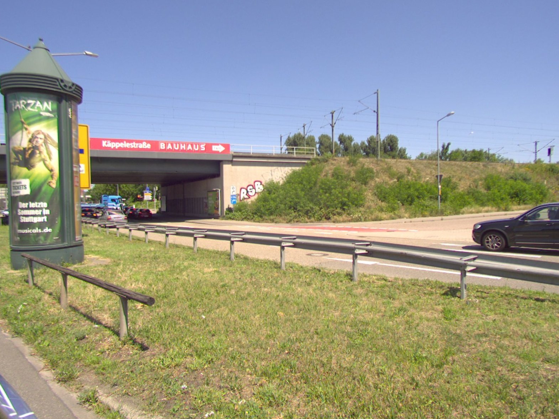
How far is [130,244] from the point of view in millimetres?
14502

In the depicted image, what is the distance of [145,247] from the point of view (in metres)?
12.9

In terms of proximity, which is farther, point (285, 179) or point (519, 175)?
point (519, 175)

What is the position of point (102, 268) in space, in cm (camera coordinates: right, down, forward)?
(-399, 129, 801)

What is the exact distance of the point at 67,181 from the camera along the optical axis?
846 centimetres

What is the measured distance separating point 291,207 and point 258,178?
779 centimetres

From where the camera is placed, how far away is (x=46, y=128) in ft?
27.0

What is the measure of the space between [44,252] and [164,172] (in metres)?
29.7

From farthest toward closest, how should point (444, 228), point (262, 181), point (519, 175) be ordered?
point (519, 175), point (262, 181), point (444, 228)

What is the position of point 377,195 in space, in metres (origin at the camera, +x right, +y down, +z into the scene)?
(9.60, -1.36, 34.95)

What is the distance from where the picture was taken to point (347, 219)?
29.9 m

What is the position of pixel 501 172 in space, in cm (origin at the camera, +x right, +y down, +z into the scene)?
(3104, -508, 4967)

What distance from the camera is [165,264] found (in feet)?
29.6

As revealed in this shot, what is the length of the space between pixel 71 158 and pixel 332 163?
109ft

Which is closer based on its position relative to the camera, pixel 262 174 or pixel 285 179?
pixel 285 179

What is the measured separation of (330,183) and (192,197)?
20422mm

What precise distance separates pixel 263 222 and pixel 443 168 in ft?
90.5

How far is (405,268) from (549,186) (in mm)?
47636

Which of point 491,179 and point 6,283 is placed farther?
point 491,179

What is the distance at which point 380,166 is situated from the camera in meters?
40.5

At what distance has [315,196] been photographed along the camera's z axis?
33500mm

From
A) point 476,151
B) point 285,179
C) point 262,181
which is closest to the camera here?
point 285,179

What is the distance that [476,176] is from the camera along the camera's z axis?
46.3m
